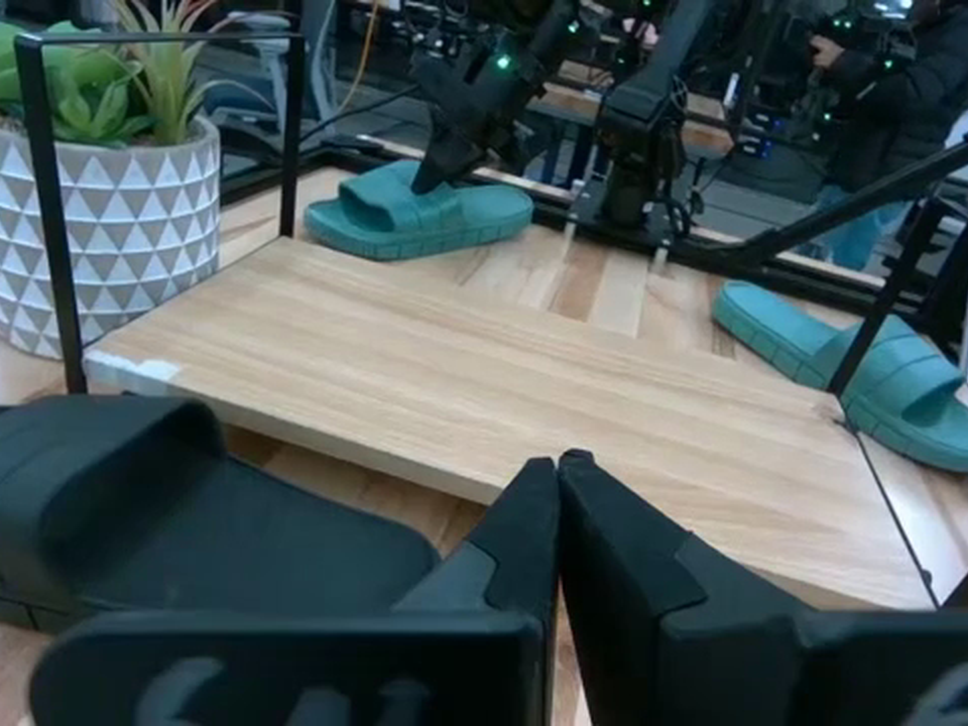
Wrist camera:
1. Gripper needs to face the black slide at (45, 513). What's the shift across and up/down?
Getting the TCP in line with the black slide at (45, 513) takes 155 millimetres left and 59 millimetres down.
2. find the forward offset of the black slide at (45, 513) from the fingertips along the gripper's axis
Depth-wise, along the approach, the black slide at (45, 513) lies in front of the fingers by 84 millimetres.
